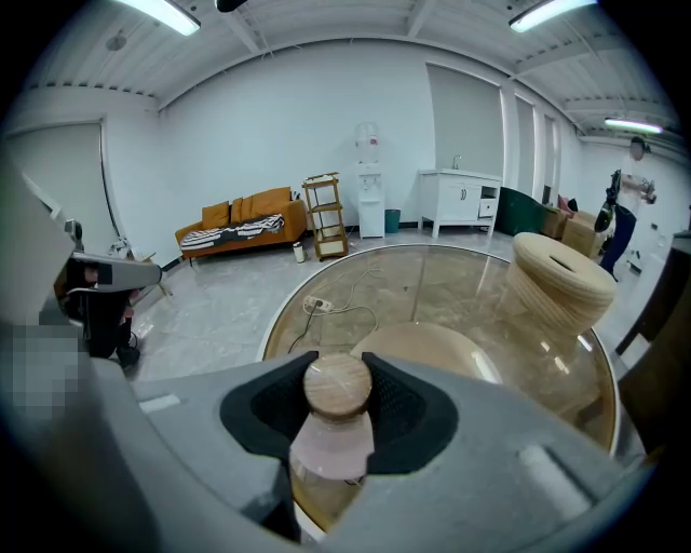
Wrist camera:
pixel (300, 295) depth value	0.32 meters
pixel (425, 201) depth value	1.81 meters
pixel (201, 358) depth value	0.62 meters
